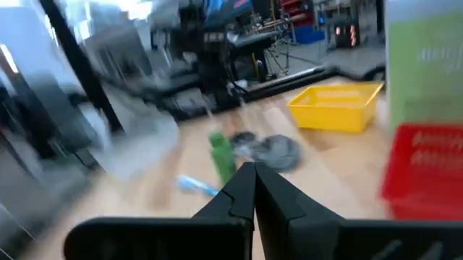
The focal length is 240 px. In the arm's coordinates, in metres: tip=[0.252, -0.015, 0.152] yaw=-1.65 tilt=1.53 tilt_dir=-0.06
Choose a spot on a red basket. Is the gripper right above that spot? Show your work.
Red basket: pixel (422, 191)
Where the gripper would land: below the image
Gap right in the image ≈ 0.166 m
Gap up in the image ≈ 0.130 m
Image right, in the arm's axes = (cos(yaw), sin(yaw)) = (cos(-1.65), sin(-1.65)) = (-0.079, -0.997)
Image up, in the arm's axes = (-sin(yaw), cos(yaw)) = (0.997, -0.079)
Move = gap right × image right + gap up × image up = 0.166 × (-0.079, -0.997) + 0.130 × (0.997, -0.079) = (0.116, -0.176) m
New position = tip + move = (0.252, -0.015) + (0.116, -0.176) = (0.368, -0.191) m
Distance to move = √(0.116² + (-0.176)²) = 0.211 m
Lined up (within 0.02 m)? 0.211 ≥ 0.02, so no
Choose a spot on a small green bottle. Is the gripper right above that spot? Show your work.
Small green bottle: pixel (222, 155)
Where the gripper would land: below the image
Gap right in the image ≈ -0.058 m
Gap up in the image ≈ 0.214 m
Image right, in the arm's axes = (cos(yaw), sin(yaw)) = (cos(-1.65), sin(-1.65)) = (-0.079, -0.997)
Image up, in the arm's axes = (-sin(yaw), cos(yaw)) = (0.997, -0.079)
Move = gap right × image right + gap up × image up = -0.058 × (-0.079, -0.997) + 0.214 × (0.997, -0.079) = (0.218, 0.041) m
New position = tip + move = (0.252, -0.015) + (0.218, 0.041) = (0.470, 0.026) m
Distance to move = √(0.218² + 0.041²) = 0.222 m
Lined up (within 0.02 m)? 0.222 ≥ 0.02, so no
